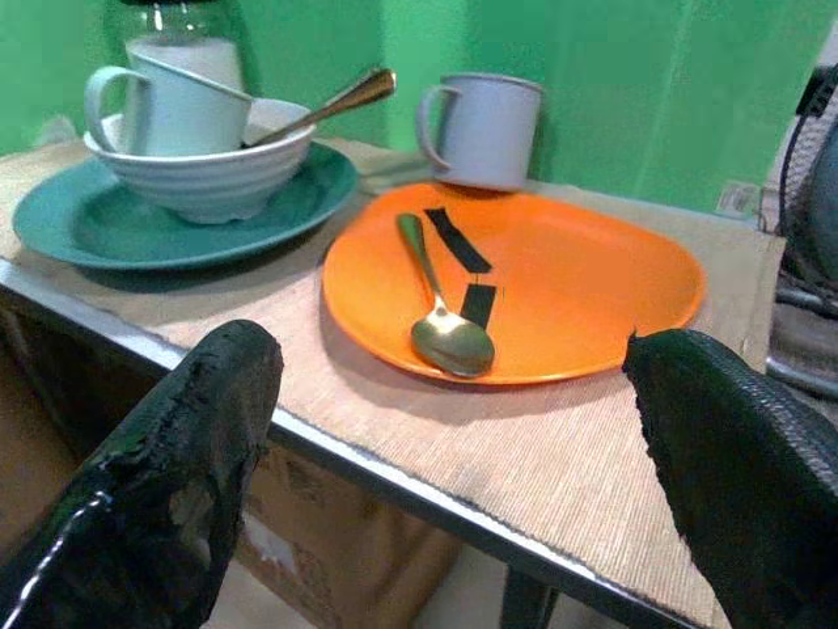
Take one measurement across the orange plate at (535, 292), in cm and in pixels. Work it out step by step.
Actual span: about 20.7 cm
Edges: (321, 270), (698, 310)
Span in pixels = sqrt((698 - 321)^2 + (310 - 270)^2) = 379 px
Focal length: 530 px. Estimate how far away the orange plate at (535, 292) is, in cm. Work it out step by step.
Depth = focal length * actual span / span in pixels = 530 * 20.7 / 379 = 28.9 cm
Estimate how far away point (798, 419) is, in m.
0.07
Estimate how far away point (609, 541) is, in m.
0.19
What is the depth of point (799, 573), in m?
0.06
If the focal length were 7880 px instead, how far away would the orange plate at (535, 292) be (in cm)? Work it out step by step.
Depth = focal length * actual span / span in pixels = 7880 * 20.7 / 379 = 430.4 cm
